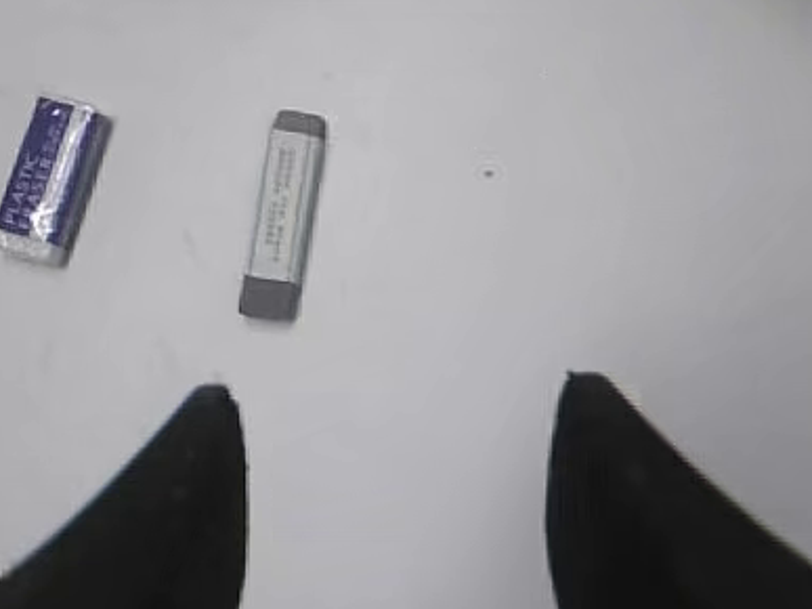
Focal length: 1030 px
need width of the blue-and-white eraser seen at (x=38, y=219) Roughly 2.1 centimeters.
Guess how far the blue-and-white eraser seen at (x=38, y=219) is from the lens. Roughly 30.0 centimeters.
The blue-and-white eraser seen at (x=38, y=219) length? Roughly 4.8 centimeters.
